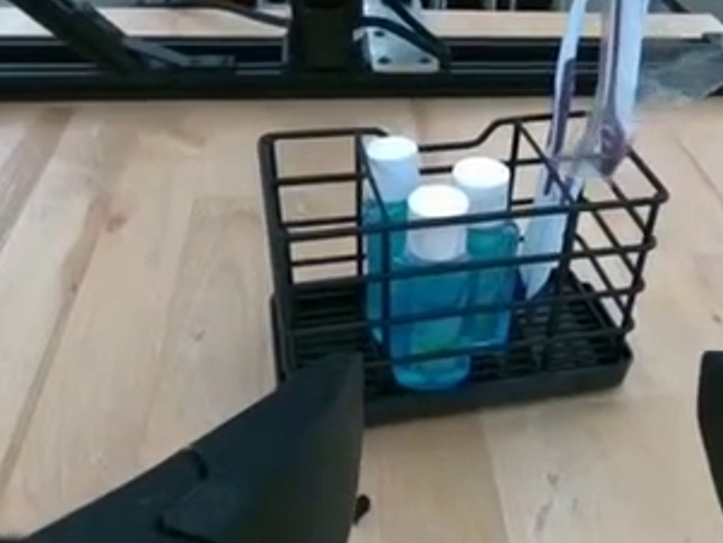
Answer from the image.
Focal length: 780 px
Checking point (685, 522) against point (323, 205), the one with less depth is point (685, 522).
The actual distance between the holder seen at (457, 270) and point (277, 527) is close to 219 mm.
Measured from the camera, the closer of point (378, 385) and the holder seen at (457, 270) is the holder seen at (457, 270).
